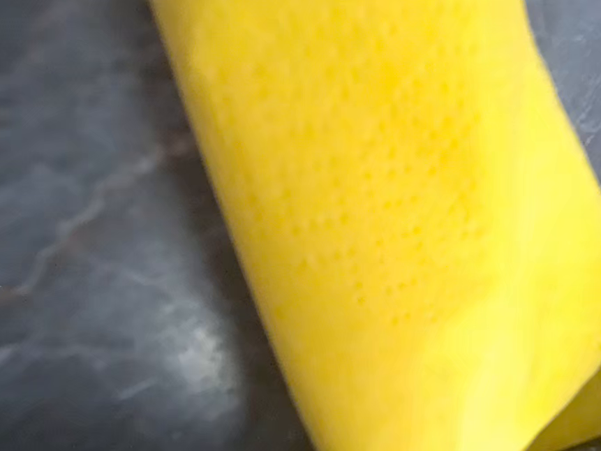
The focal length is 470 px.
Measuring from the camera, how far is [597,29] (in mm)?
94

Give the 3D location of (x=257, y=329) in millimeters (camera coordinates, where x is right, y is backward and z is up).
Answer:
(-5, -67, -14)

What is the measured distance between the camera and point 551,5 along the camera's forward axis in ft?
0.28

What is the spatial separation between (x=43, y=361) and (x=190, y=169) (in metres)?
0.02

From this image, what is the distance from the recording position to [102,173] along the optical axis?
5.5 centimetres

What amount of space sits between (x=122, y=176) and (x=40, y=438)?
28mm

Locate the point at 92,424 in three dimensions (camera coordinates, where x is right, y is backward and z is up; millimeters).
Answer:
(-23, -58, -22)

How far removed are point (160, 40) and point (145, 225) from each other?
0.02m

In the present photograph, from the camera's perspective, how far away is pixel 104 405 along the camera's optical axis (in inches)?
2.31

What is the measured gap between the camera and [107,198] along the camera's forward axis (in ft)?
0.18

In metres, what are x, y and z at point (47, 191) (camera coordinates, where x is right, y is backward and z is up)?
(-0.023, -0.053, 0.002)

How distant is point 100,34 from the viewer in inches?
2.08

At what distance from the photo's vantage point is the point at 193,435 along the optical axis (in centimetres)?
6.5

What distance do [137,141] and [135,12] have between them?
11 millimetres

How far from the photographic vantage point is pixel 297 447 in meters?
0.07

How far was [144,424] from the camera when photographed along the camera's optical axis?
6.1cm
